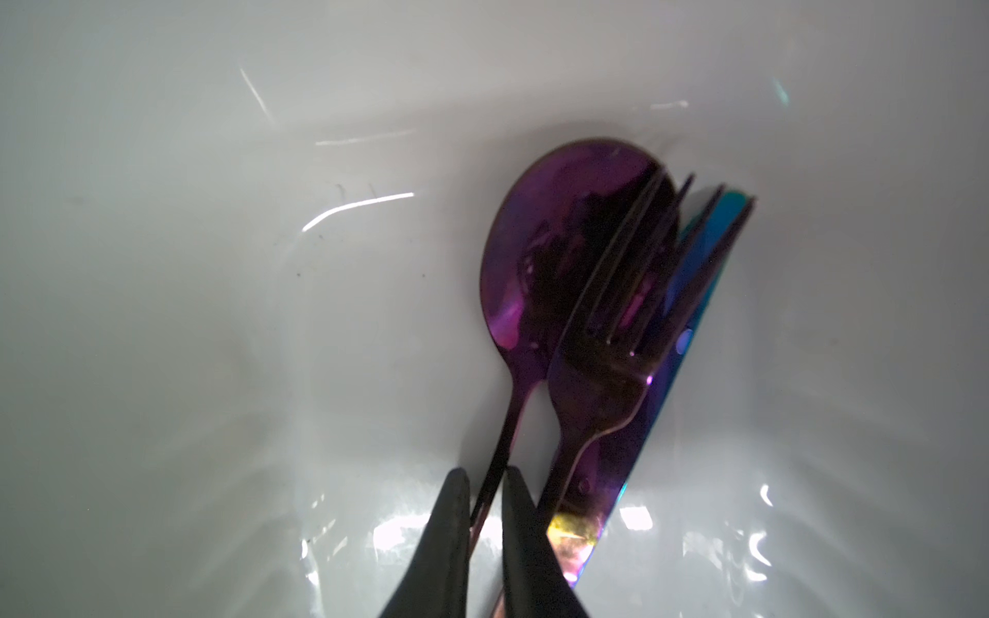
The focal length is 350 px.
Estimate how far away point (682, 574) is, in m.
0.100
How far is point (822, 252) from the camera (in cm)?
8.3
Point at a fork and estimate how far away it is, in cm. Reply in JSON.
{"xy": [592, 393], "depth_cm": 8.2}
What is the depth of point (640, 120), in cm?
8.2
